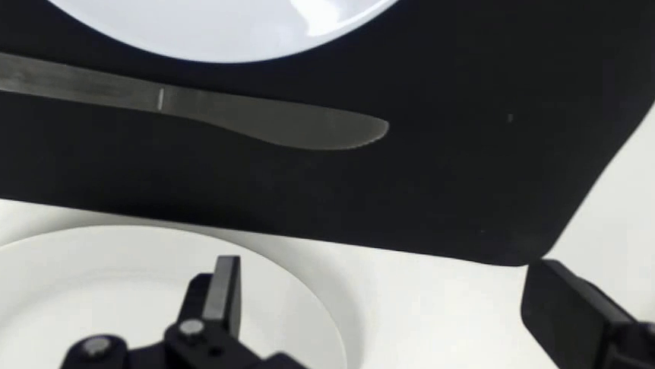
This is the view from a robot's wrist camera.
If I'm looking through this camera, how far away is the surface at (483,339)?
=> 346 mm
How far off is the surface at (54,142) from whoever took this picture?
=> 216 mm
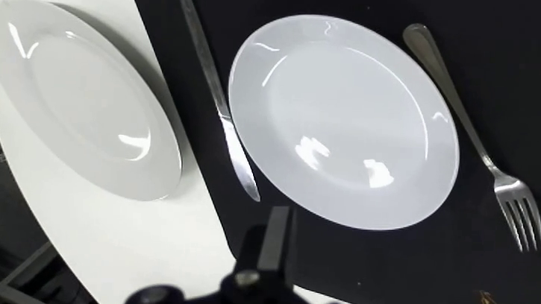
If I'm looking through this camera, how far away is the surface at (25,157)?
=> 765 mm
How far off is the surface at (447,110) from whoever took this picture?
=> 325 mm
